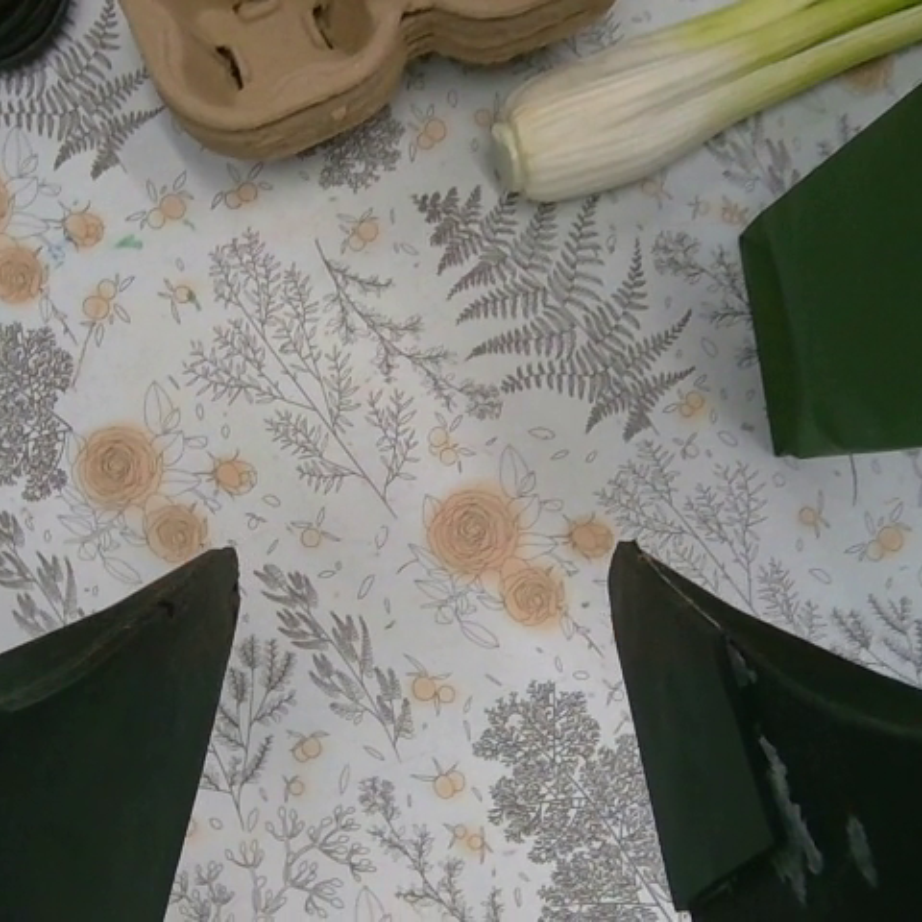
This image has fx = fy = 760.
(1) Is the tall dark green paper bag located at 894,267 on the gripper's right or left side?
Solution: right
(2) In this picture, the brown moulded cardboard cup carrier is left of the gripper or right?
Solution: left
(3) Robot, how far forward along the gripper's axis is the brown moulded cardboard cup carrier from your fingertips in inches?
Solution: 10.2
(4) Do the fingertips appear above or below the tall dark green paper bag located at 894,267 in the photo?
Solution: below
